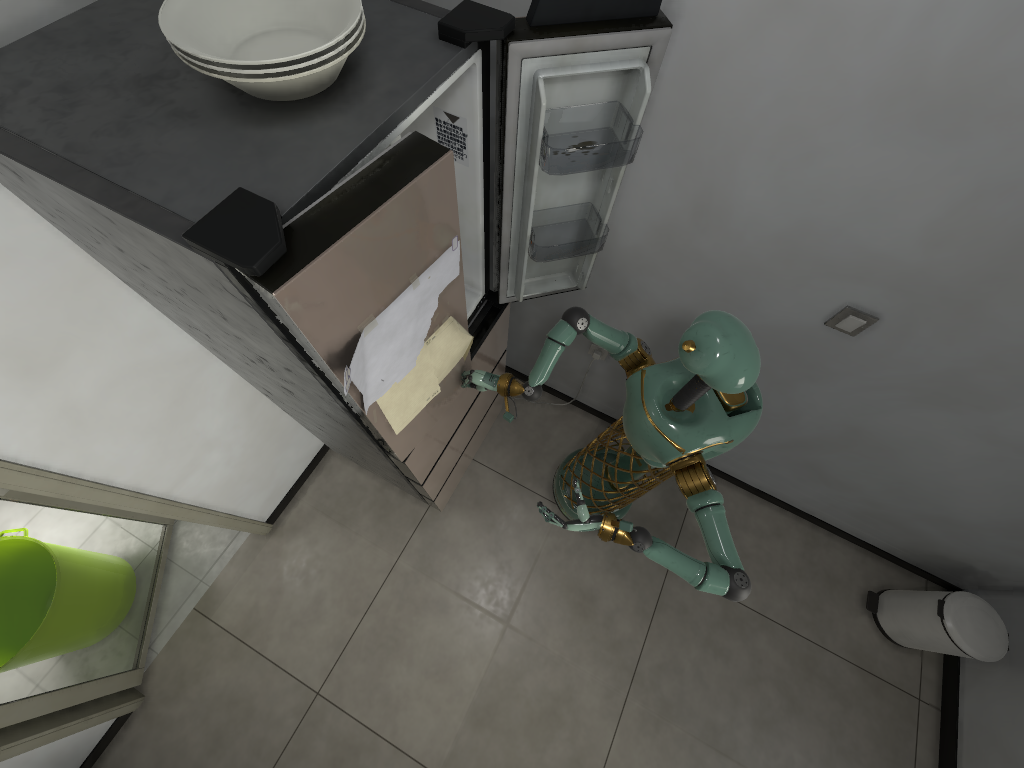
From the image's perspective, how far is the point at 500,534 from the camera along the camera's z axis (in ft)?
6.795

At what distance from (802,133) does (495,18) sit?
2.137ft

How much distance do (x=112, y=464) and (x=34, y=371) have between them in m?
0.368

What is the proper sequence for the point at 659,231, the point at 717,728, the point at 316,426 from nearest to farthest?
the point at 659,231 → the point at 316,426 → the point at 717,728

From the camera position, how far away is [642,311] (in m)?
1.495

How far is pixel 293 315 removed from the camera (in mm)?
499

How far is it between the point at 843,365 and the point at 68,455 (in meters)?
2.159

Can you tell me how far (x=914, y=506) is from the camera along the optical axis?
1.664 m

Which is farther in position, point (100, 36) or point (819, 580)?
point (819, 580)

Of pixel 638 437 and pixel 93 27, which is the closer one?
pixel 93 27

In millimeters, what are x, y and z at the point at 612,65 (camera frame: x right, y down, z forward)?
(188, -595, 768)

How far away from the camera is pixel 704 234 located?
1.133 m

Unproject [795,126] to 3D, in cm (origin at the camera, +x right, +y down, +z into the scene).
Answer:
(58.0, -52.7, 84.2)

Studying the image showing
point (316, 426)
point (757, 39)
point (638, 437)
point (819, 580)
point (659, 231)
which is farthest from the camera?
point (819, 580)

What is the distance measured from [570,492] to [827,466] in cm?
107.6

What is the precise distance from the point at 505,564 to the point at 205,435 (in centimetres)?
137.9

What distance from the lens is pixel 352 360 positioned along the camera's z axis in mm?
611

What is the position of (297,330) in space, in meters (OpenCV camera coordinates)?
(-0.281, -0.070, 0.540)

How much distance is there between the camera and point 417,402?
95.9 cm

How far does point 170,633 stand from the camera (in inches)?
71.89

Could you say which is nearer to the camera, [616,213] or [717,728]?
[616,213]

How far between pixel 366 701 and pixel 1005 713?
2.602m

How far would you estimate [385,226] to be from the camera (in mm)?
546
